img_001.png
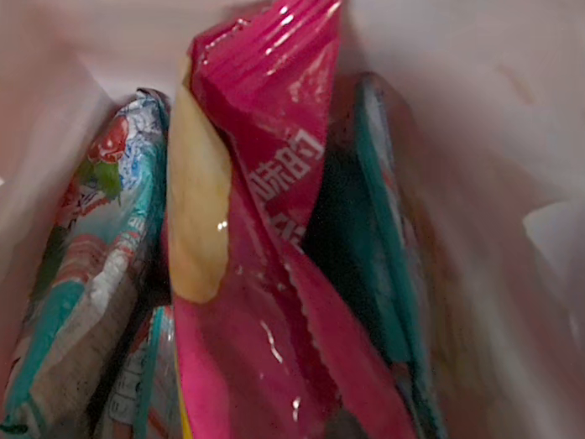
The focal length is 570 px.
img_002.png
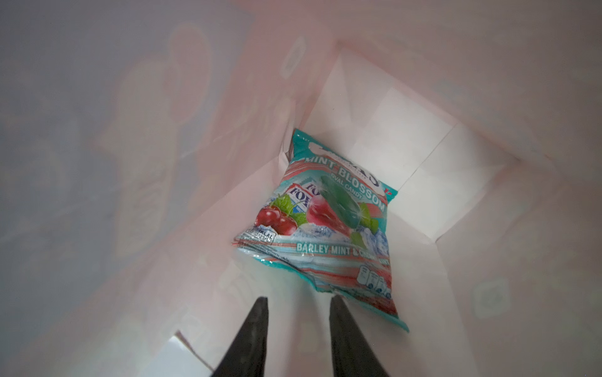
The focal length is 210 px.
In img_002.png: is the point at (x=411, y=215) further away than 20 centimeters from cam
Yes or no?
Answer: Yes.
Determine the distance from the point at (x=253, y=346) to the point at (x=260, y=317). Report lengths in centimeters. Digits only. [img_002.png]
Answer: 1.2
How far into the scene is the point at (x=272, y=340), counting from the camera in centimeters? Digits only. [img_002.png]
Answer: 18.5
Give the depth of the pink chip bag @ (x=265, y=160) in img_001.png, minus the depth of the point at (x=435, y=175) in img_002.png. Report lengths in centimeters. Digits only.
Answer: -15.8
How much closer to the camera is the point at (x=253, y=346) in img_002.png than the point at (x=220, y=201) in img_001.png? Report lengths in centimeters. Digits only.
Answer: 6.1
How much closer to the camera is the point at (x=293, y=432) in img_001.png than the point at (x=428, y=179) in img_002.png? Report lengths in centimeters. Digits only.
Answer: 16.8
